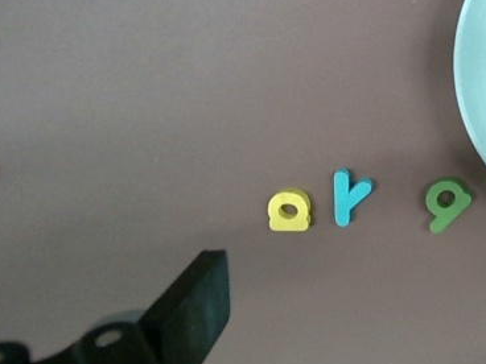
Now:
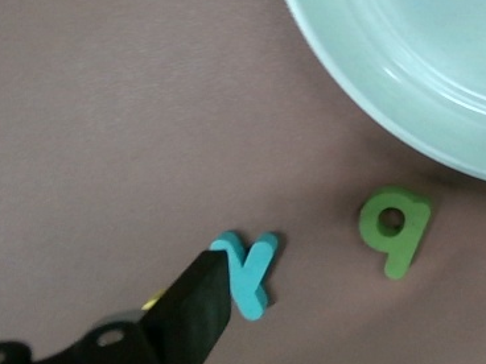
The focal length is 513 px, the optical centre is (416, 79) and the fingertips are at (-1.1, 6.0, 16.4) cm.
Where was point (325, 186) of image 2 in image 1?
[414, 163]
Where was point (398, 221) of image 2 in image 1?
[448, 200]
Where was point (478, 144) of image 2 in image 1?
out of view
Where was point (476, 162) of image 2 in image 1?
out of view
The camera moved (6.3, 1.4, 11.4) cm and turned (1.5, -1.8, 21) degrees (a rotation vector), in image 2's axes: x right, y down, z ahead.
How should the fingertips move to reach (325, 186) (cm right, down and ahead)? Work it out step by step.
Same point in image 1: (414, 163)
Lens distortion: small
Corrected for the turn = (414, 163) rotated by (-1.5, 1.8, -21) degrees = (463, 169)
Shift in x = 463 - 325 = 138 px
Pixels from centre = 463 - 416 = 47 px
Depth = (focal length * move right - pixels from centre * move ahead) / shift = (513 * 6.3 - 47 * 11.4) / 138 = (3231.9 - 535.8) / 138 = 2696.1 / 138 = 19.5 cm
Right of the camera = (x - centre x) * depth / focal length = (325 - 416) * 19.5 / 513 = -3.5 cm
Down from the camera = (y - centre y) * depth / focal length = (186 - 79) * 19.5 / 513 = 4.1 cm
From the fingertips = (right, down, depth) - fingertips = (-3.5, 4.1, 19.5) - (-1.1, 6.0, 16.4) = (-2.4, -1.9, 3.1) cm
Is that point where the fingertips would close? no
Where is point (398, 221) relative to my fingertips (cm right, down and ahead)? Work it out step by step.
Same point in image 1: (448, 200)
Lens distortion: small
Corrected for the turn = (448, 200) rotated by (-1.5, 1.8, -21) degrees = (508, 192)
Shift in x = 508 - 398 = 110 px
Pixels from centre = 508 - 416 = 92 px
Depth = (focal length * move right - pixels from centre * move ahead) / shift = (513 * 6.3 - 92 * 11.4) / 110 = (3231.9 - 1048.8) / 110 = 2183.1 / 110 = 19.8 cm
Right of the camera = (x - centre x) * depth / focal length = (398 - 416) * 19.8 / 513 = -0.7 cm
Down from the camera = (y - centre y) * depth / focal length = (221 - 79) * 19.8 / 513 = 5.5 cm
From the fingertips = (right, down, depth) - fingertips = (-0.7, 5.5, 19.8) - (-1.1, 6.0, 16.4) = (0.4, -0.5, 3.4) cm
Is that point where the fingertips would close? no
